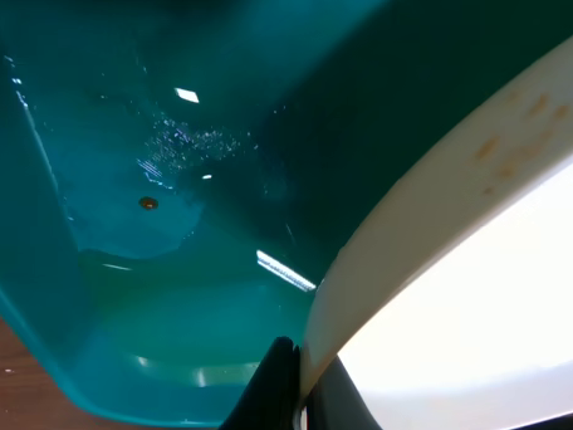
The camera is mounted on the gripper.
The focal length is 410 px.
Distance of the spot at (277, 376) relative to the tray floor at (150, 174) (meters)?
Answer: Somewhere around 0.047 m.
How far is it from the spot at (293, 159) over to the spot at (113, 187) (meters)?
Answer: I'd say 0.038 m.
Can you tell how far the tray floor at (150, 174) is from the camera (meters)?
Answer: About 0.084 m.
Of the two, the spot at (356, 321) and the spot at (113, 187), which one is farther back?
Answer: That's the spot at (113, 187).
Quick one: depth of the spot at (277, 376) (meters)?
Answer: Roughly 0.073 m.
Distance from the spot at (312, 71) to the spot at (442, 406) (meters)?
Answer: I get 0.144 m.
